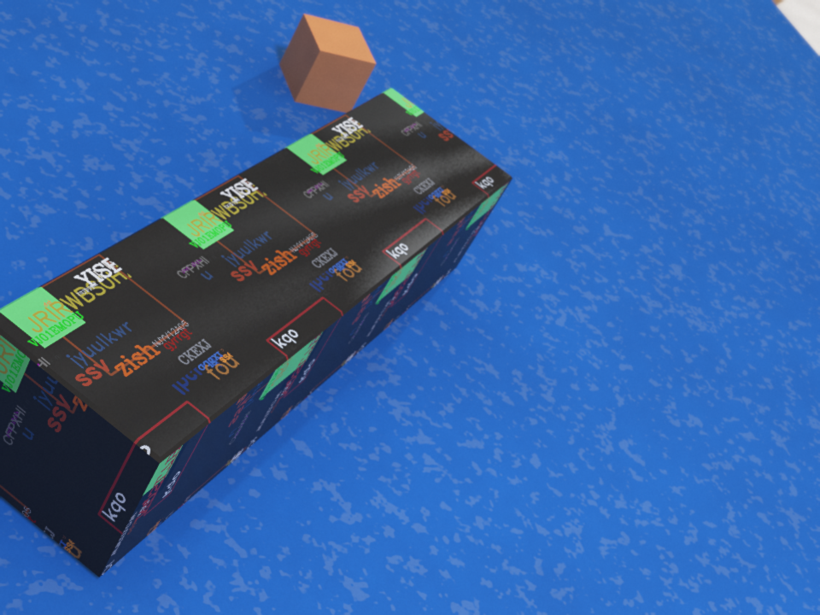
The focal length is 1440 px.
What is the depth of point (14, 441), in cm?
31.6
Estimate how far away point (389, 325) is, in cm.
43.8
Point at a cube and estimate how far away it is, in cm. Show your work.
Position in the image: (326, 63)
Edge pixels: (283, 53), (369, 75)
Apparent size = sqrt((369 - 283)**2 + (75 - 53)**2) = 89 px
Actual size ~ 3.3 cm
Distance from the camera = focal length * actual size / apparent size = 1440 * 3.3 / 89 = 53.4 cm
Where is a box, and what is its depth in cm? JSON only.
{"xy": [225, 320], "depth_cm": 34.1}
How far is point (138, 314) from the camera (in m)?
0.329
